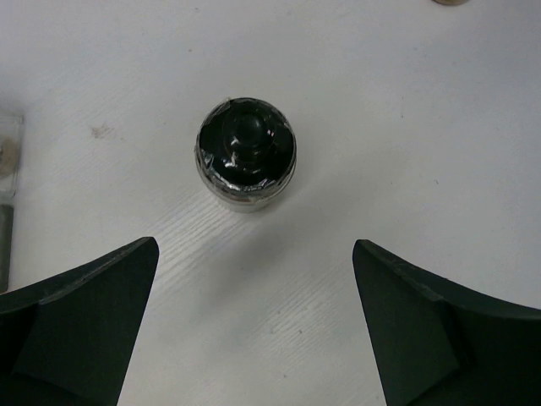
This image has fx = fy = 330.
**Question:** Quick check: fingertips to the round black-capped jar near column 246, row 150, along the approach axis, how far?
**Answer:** 5 centimeters

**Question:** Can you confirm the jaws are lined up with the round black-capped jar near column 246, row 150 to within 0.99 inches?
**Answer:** yes

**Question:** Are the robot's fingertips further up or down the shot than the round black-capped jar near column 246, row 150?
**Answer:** down

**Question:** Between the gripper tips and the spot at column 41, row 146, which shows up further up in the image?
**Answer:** the spot at column 41, row 146

